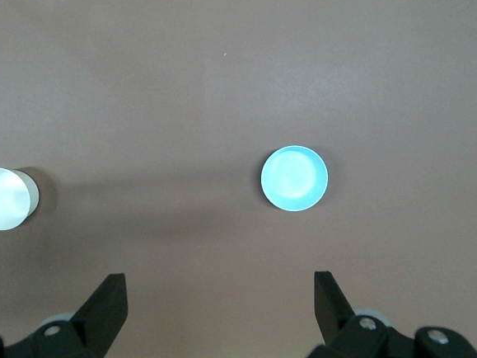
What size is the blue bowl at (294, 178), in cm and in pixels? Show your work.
Actual size ≈ 12.3 cm
Edge pixels: (260, 178), (328, 178)
Apparent size = 328 - 260 = 68 px
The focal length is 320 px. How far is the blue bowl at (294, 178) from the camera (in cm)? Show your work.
Depth = focal length · actual size / apparent size = 320 · 12.3 / 68 = 57.9 cm
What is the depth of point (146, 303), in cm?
65.4
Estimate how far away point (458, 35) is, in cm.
57.5
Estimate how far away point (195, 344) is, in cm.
66.1
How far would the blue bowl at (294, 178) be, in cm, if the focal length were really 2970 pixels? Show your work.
Depth = focal length · actual size / apparent size = 2970 · 12.3 / 68 = 537.2 cm
